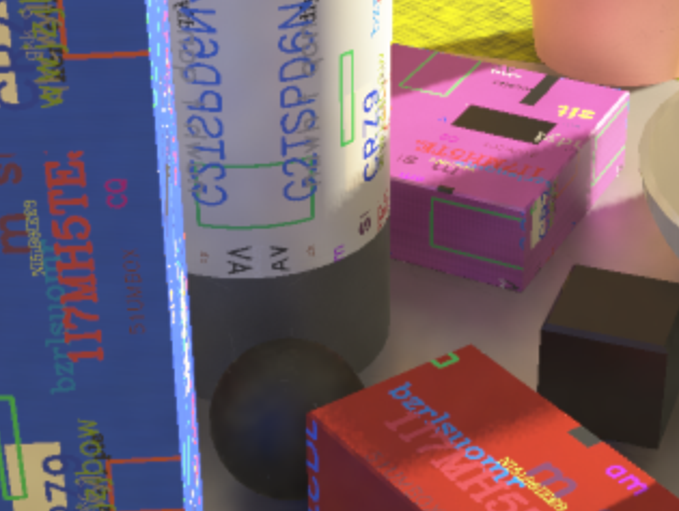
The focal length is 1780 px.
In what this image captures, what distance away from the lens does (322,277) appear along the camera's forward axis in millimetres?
462

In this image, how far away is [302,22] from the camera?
0.422 meters

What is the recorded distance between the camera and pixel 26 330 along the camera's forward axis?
281 millimetres

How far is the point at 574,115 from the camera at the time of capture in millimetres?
554

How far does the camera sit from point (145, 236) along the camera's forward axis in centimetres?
27.3
